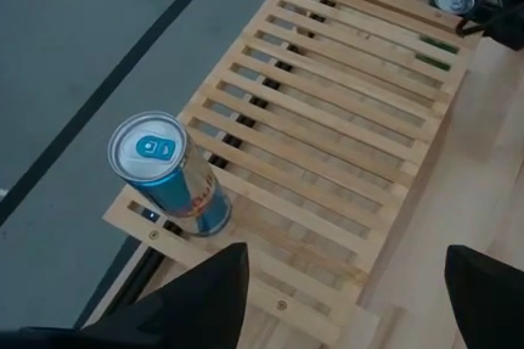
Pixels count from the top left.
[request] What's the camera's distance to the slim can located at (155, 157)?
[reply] 0.251 metres
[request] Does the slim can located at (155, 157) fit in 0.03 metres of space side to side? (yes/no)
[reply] No
